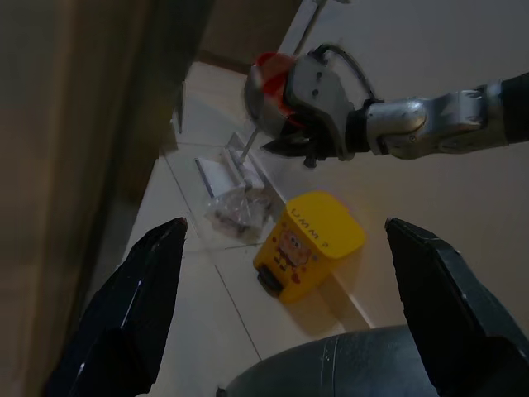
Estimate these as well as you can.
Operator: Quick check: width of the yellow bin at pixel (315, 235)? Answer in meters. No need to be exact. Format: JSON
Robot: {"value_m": 0.19}
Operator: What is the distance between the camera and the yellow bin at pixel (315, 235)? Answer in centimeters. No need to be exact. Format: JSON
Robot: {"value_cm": 88}
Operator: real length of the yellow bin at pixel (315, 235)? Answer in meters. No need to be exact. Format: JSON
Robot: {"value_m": 0.31}
